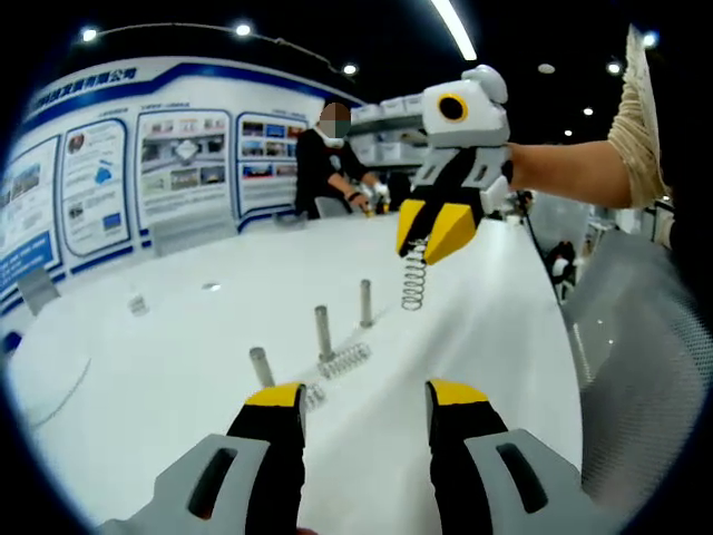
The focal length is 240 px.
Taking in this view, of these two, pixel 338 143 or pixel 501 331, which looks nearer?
pixel 501 331

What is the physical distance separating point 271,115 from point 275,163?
564mm

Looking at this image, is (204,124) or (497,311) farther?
(204,124)

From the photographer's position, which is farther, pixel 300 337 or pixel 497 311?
pixel 497 311

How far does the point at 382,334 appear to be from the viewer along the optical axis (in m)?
0.272

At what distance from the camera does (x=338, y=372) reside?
0.694 feet

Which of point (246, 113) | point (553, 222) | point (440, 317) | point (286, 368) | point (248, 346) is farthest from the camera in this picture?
point (246, 113)

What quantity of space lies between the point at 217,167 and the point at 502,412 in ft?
7.783

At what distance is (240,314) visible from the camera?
1.033ft

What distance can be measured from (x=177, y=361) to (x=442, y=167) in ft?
1.151

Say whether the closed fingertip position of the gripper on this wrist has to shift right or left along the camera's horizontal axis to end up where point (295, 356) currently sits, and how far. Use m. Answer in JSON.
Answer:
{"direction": "left", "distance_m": 0.073}

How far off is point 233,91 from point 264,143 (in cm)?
69.7

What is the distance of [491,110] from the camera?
142mm

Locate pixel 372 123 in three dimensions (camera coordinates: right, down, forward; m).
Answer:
(0.137, -1.739, 2.341)

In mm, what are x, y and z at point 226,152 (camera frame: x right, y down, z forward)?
(-1247, -1127, 1731)

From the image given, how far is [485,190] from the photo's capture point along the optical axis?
150 mm

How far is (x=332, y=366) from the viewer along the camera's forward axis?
0.715 ft

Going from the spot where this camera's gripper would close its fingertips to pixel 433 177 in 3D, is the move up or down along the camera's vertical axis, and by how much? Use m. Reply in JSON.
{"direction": "up", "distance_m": 0.142}

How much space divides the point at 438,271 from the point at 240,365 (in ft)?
1.336

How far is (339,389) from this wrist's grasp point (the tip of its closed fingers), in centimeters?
9.0

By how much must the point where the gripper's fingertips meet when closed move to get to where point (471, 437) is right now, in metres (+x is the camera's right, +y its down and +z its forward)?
(0.033, -0.005, -0.058)

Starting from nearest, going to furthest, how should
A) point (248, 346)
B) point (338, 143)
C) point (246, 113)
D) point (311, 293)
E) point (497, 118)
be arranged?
1. point (497, 118)
2. point (248, 346)
3. point (311, 293)
4. point (338, 143)
5. point (246, 113)

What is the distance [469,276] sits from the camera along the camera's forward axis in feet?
1.452

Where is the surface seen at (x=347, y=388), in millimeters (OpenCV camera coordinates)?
(-12, 102, 193)

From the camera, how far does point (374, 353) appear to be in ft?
0.782

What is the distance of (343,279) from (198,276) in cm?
35.7

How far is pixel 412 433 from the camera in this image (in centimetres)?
14.4
